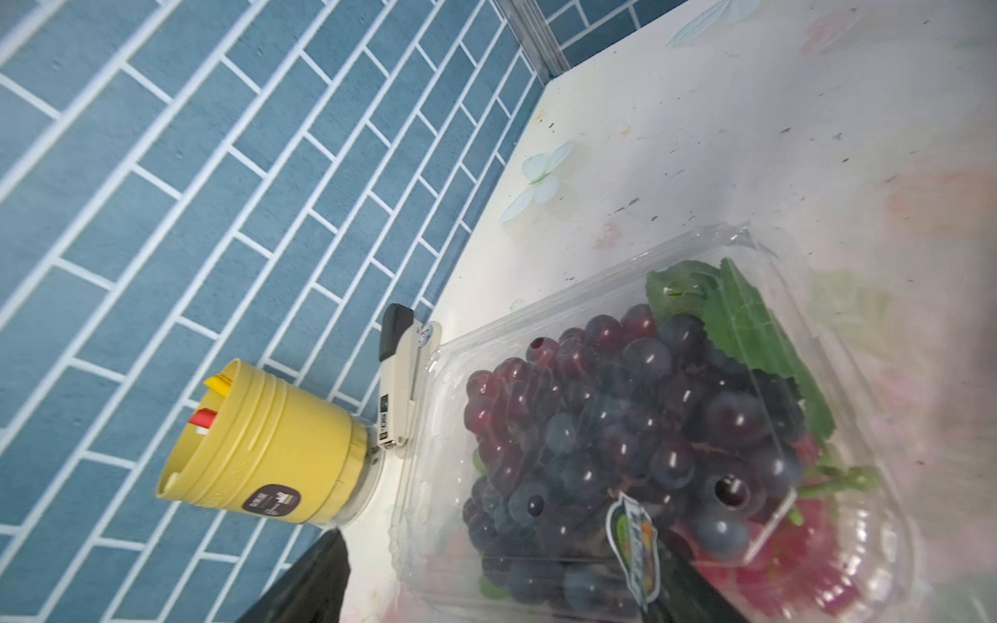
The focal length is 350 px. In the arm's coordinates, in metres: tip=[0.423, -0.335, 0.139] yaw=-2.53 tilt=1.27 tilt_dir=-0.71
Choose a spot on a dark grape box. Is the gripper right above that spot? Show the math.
Dark grape box: pixel (642, 468)
Spot straight below the gripper: (567, 558)
Gap right in the image ~ 0.033 m
Gap up in the image ~ 0.021 m
Image right, in the arm's axes = (cos(yaw), sin(yaw)) = (cos(-2.53), sin(-2.53)) = (-0.819, -0.574)
Image up, in the arm's axes = (-sin(yaw), cos(yaw)) = (0.574, -0.819)
Move = gap right * image right + gap up * image up = 0.033 * (-0.819, -0.574) + 0.021 * (0.574, -0.819) = (-0.015, -0.036) m
Goal = tip + move = (0.423, -0.335) + (-0.015, -0.036) = (0.408, -0.371) m
Distance to move = sqrt((-0.015)**2 + (-0.036)**2) = 0.039 m
Lined up (within 0.02 m)? 0.039 >= 0.02, so no
